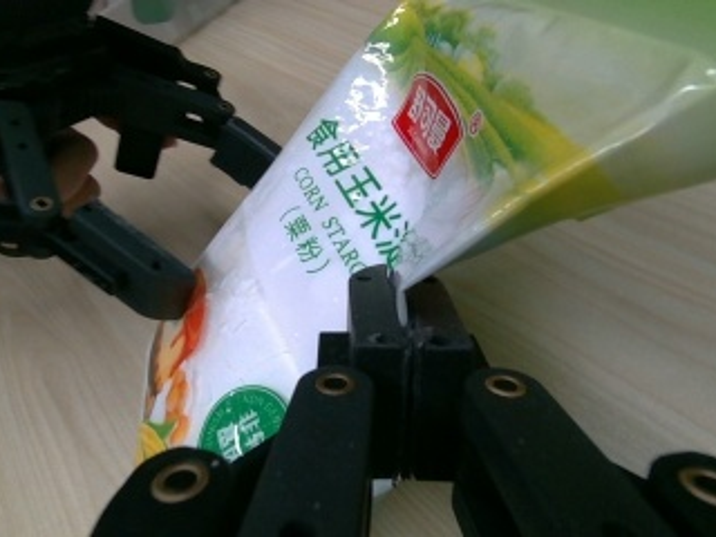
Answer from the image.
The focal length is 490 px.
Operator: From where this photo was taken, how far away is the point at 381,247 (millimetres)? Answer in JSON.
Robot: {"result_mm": 110}
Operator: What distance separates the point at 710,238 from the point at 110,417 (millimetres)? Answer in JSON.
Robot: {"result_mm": 253}
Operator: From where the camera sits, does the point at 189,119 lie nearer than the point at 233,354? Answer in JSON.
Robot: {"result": false}
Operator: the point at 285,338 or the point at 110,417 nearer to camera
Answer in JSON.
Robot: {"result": "point at 285,338"}
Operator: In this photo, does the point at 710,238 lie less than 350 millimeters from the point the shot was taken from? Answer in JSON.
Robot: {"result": true}
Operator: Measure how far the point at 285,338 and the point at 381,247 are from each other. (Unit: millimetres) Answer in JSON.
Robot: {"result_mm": 32}
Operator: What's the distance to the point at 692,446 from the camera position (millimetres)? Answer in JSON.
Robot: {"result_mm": 149}
